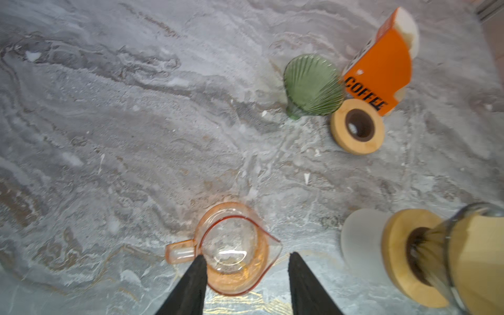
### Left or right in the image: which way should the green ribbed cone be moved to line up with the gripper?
Left.

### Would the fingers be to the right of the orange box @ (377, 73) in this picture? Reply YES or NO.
NO.

